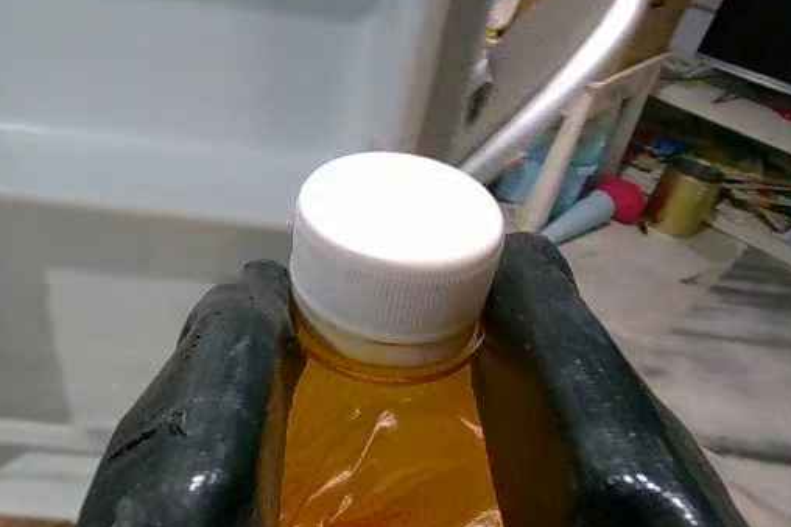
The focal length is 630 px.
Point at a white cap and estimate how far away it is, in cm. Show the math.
Pixel: (396, 250)
Edge pixels: (295, 228), (495, 268)
Span in pixels = sqrt((495 - 295)**2 + (268 - 228)**2) = 204 px
True span ~ 2.6 cm
Depth = focal length * true span / span in pixels = 630 * 2.6 / 204 = 8.0 cm
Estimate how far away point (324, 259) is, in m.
0.076
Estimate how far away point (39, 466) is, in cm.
55.9
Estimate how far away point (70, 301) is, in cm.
52.5
